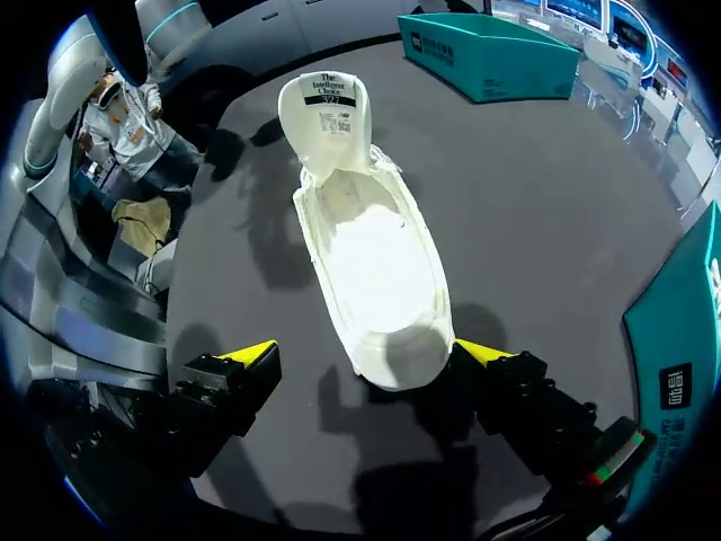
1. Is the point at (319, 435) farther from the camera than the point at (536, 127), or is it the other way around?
I think the point at (536, 127).
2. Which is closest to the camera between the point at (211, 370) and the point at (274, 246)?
The point at (211, 370) is the nearer one.
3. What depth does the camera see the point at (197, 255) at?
The point at (197, 255) sits about 32.0 cm away.
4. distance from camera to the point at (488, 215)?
Close to 23.8 cm.
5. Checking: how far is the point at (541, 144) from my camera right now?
Somewhere near 26.4 cm.
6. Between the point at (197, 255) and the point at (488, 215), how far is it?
The distance is about 42.0 cm.
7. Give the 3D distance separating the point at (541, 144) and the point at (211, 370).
roughly 43.8 cm
